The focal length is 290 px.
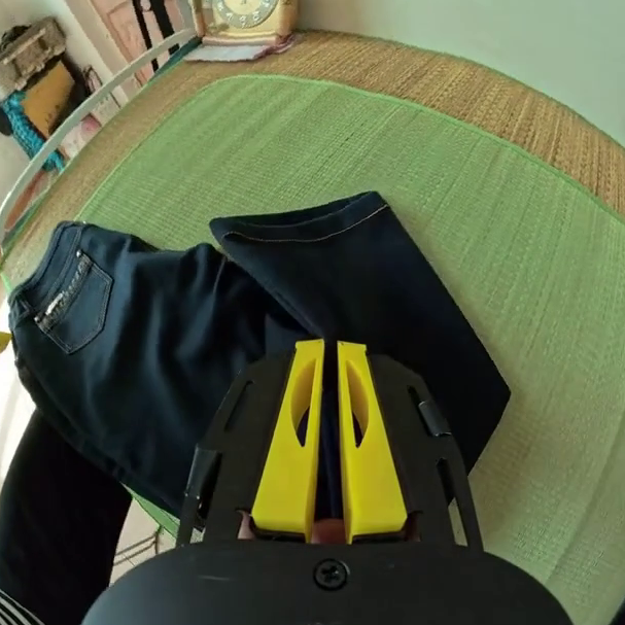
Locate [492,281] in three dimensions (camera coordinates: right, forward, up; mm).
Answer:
(203, 291, 40)

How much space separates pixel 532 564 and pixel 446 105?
2.165ft

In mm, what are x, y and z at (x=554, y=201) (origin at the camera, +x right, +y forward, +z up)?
(337, 310, 172)

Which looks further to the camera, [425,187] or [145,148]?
[145,148]

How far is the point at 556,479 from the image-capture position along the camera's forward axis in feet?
0.650

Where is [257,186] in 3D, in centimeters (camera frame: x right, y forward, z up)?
(-7.9, 39.7, 18.0)

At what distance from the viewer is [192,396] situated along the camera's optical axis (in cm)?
27.5

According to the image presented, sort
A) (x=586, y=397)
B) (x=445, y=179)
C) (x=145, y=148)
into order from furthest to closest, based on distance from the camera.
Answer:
1. (x=145, y=148)
2. (x=445, y=179)
3. (x=586, y=397)

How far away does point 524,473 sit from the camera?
209mm

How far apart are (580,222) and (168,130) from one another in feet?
2.461

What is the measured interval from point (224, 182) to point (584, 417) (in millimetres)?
565

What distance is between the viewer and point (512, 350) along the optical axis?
0.261 meters

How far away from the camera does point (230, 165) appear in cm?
42.6

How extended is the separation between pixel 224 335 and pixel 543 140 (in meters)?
0.574

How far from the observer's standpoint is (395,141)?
0.385m

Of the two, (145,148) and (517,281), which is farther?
(145,148)

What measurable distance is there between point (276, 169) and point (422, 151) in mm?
212

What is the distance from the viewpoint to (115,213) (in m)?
0.442

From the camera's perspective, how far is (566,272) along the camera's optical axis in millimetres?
276

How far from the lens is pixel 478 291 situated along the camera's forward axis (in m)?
0.291

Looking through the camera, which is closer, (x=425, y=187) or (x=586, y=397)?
(x=586, y=397)

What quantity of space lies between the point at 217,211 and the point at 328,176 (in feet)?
0.530

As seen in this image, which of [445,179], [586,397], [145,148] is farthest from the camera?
[145,148]
